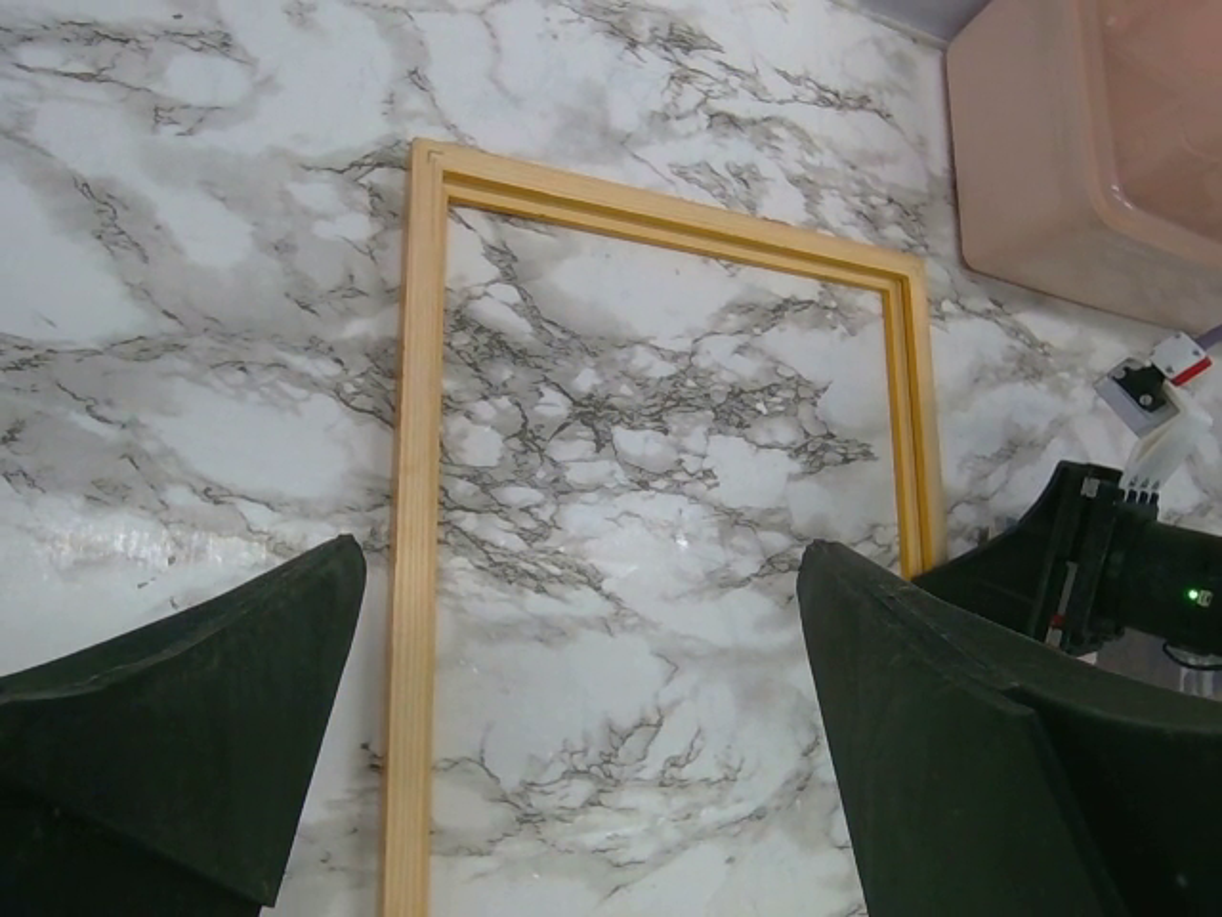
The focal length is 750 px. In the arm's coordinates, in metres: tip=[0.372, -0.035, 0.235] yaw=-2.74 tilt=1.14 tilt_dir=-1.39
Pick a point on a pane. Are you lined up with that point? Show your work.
Pane: at (669, 415)
Spot straight below the gripper: (403, 601)
Offset right in the image ≈ 0.140 m
Offset up in the image ≈ 0.104 m
Image right, in the arm's axes = (cos(yaw), sin(yaw)) = (cos(-2.74), sin(-2.74)) = (-0.920, -0.391)
Image up, in the arm's axes = (-sin(yaw), cos(yaw)) = (0.391, -0.920)
Move = offset right * image right + offset up * image up = 0.140 * (-0.920, -0.391) + 0.104 * (0.391, -0.920) = (-0.088, -0.150) m
Goal = tip + move = (0.372, -0.035) + (-0.088, -0.150) = (0.284, -0.185) m
Length of the move = sqrt((-0.088)^2 + (-0.150)^2) = 0.174 m
Lined up (within 0.02 m)? 0.174 >= 0.02, so no
